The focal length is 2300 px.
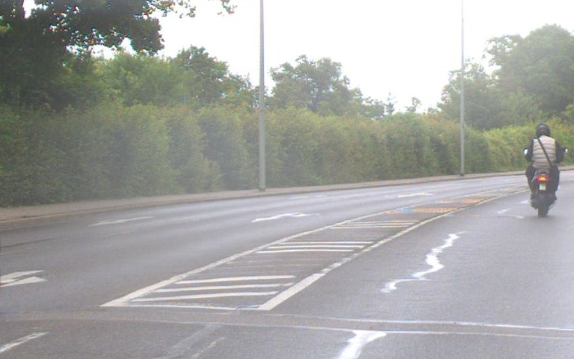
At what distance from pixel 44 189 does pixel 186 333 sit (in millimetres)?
33065

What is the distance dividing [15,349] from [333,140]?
6424 centimetres

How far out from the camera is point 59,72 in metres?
56.0

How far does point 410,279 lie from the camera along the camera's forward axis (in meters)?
22.7

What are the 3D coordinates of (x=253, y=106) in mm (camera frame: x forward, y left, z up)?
(73991, 1072, 2318)

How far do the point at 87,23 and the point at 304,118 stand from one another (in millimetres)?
23645

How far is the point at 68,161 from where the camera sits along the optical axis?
5096 cm

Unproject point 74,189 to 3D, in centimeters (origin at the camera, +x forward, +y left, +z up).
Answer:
(5243, 482, -23)

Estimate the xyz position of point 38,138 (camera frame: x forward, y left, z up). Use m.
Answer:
(49.16, 5.28, 0.86)

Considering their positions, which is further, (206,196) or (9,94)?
(206,196)

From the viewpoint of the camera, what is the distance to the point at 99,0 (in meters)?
48.9

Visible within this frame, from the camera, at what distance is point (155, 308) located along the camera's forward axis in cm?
1876

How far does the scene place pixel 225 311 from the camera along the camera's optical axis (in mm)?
18749

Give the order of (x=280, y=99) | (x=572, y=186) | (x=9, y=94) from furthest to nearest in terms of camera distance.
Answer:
(x=280, y=99)
(x=9, y=94)
(x=572, y=186)

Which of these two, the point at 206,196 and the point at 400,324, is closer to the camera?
the point at 400,324

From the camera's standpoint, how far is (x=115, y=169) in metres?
55.4

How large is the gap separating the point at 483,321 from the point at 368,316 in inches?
39.0

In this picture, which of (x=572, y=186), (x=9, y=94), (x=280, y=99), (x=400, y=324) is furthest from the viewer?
(x=280, y=99)

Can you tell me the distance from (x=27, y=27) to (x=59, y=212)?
923 cm

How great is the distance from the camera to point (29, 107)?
49.6 meters

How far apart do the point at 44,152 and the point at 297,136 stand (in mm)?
27516

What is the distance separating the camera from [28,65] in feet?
174

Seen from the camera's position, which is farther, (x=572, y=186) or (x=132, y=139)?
(x=132, y=139)
